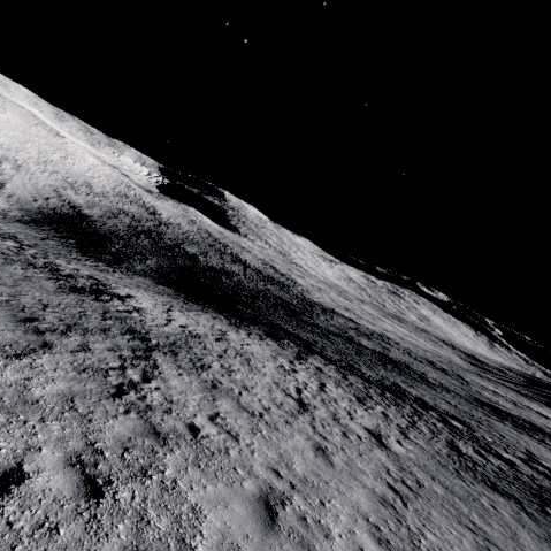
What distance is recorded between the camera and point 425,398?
28560mm

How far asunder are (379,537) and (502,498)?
904cm

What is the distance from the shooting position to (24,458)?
4.65m

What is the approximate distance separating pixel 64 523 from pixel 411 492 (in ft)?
30.9

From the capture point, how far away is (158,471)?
5.82 meters

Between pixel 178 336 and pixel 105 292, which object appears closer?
pixel 178 336

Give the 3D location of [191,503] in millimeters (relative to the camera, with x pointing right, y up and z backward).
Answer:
(-1315, -3558, -5429)

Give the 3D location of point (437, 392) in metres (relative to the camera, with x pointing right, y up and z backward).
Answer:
(14.19, -10.57, -33.66)

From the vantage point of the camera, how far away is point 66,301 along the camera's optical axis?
548 inches

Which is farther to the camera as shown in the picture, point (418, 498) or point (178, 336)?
point (178, 336)

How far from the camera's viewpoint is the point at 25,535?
11.8 feet

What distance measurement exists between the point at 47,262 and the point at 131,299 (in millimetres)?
7562

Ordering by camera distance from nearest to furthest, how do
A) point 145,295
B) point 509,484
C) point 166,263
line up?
point 509,484
point 145,295
point 166,263

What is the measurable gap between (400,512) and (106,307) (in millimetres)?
13736

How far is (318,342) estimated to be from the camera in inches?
1477

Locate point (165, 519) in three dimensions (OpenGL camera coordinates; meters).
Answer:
(-1.55, -3.42, -4.82)

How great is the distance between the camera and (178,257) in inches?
2788

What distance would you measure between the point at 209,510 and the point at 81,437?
95.3 inches

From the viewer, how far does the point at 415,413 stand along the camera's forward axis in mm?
22116

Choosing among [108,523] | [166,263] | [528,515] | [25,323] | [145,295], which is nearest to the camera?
[108,523]

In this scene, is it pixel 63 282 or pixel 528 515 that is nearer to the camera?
pixel 528 515

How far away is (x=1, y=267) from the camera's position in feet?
49.6

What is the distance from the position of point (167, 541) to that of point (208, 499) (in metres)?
1.31
